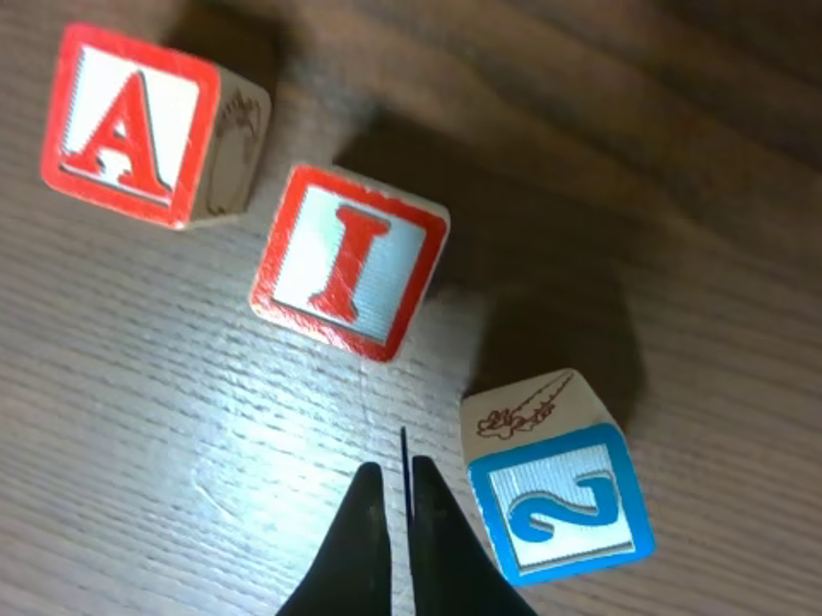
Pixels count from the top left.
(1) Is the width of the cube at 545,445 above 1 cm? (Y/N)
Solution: Y
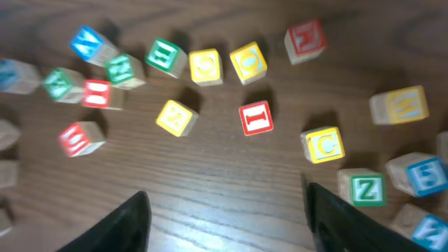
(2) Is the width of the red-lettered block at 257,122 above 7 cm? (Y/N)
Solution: N
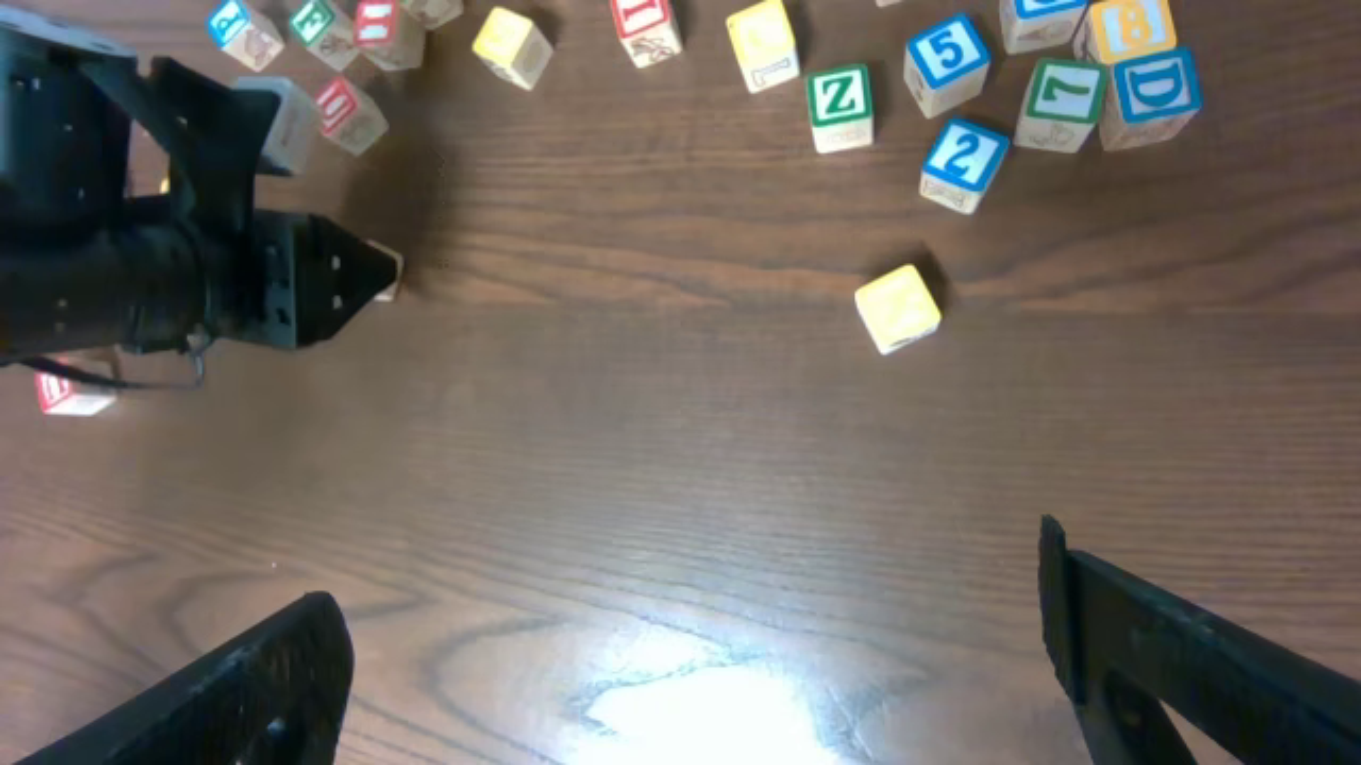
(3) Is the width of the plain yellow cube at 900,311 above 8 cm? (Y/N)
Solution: N
